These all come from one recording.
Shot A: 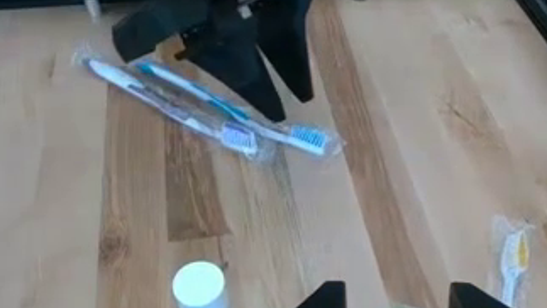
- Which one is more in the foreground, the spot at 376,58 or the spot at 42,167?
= spot at 42,167
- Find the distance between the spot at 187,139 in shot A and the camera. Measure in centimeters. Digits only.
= 43.0
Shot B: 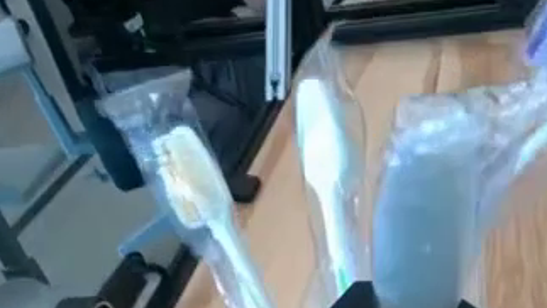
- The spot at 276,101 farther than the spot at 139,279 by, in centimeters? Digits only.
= 20.2
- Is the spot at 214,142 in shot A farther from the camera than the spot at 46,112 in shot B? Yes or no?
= no
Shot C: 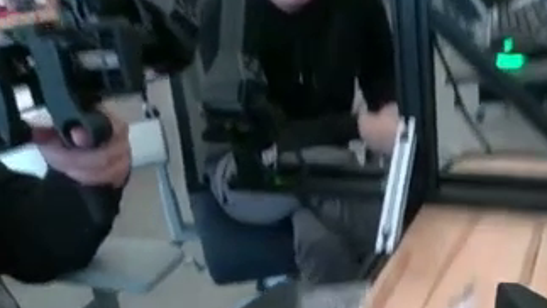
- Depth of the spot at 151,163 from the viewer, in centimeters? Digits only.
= 126.0
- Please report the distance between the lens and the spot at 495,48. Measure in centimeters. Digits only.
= 102.8
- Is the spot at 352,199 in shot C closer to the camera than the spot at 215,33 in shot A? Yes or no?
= no
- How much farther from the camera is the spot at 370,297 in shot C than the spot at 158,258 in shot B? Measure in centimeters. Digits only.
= 11.5
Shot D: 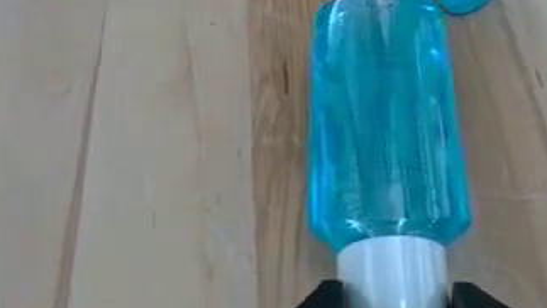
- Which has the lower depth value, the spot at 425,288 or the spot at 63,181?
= spot at 425,288
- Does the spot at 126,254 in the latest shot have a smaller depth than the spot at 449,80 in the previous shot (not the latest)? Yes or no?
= yes
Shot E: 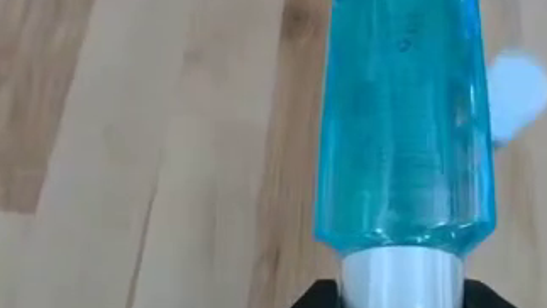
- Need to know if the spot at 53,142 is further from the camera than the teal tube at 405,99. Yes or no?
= yes
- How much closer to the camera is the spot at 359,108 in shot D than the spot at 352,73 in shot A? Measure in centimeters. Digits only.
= 36.3
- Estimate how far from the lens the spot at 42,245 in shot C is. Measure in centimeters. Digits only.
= 70.4
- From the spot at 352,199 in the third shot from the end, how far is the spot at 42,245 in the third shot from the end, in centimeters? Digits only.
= 38.5
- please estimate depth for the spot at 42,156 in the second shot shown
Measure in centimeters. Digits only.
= 69.7
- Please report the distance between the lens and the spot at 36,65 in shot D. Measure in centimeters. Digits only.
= 17.3
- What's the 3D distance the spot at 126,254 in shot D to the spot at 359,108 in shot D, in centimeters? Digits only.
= 6.5
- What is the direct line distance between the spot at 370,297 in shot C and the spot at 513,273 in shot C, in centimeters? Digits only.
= 13.8
